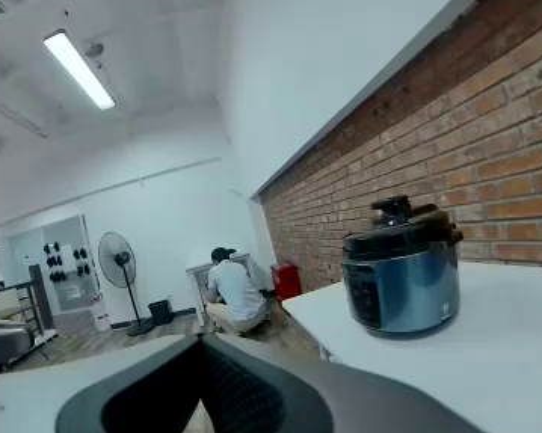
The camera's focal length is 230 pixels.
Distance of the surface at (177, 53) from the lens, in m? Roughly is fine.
2.22 m
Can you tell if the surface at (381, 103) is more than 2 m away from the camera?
no
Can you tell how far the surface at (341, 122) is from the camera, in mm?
1194 mm
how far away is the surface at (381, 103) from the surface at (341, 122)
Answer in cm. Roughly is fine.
29 cm
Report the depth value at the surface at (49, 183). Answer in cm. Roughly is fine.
247 cm
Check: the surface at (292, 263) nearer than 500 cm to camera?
yes
